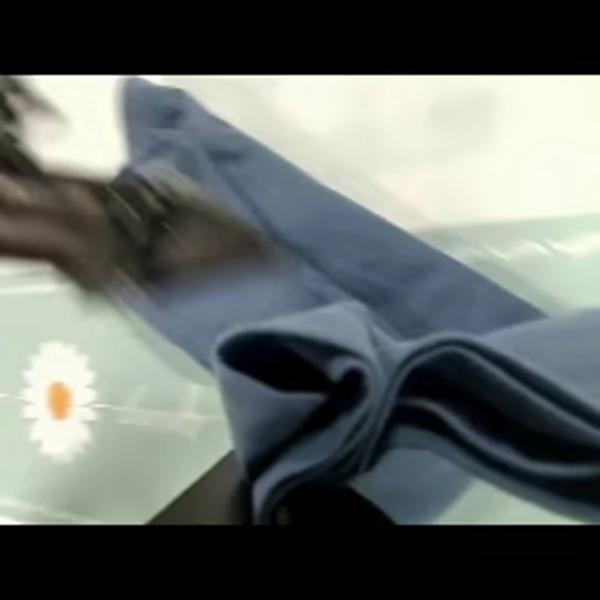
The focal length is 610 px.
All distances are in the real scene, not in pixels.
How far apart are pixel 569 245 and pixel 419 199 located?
9.8 centimetres

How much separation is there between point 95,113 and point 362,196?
29.4cm

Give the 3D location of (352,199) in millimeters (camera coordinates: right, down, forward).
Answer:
(65, -96, 438)

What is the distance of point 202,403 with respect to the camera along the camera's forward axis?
20.35 inches

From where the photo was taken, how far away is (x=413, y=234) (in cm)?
41.2

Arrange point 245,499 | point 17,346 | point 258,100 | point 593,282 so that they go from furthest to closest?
point 17,346 → point 258,100 → point 593,282 → point 245,499

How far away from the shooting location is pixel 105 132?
574 millimetres

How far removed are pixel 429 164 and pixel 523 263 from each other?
0.091 m

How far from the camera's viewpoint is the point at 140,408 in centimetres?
56.1

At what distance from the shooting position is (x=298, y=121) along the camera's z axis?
0.463 meters

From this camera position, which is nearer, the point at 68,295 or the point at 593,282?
the point at 593,282

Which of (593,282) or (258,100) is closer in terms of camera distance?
(593,282)

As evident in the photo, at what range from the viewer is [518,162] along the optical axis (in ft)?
1.224

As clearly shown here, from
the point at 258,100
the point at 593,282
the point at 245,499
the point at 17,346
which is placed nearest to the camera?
the point at 245,499

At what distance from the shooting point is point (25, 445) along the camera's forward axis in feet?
2.173

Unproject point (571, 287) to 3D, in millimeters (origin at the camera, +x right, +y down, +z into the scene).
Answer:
(180, -26, 355)

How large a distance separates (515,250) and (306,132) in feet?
0.585

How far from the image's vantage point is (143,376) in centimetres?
55.9

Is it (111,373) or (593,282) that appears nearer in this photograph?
(593,282)

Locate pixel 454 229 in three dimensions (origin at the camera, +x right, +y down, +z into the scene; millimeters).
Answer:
(125, -67, 396)

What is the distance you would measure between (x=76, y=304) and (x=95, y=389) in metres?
0.090

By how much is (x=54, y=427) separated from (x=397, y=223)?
411mm

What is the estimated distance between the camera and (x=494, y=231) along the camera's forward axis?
15.01 inches
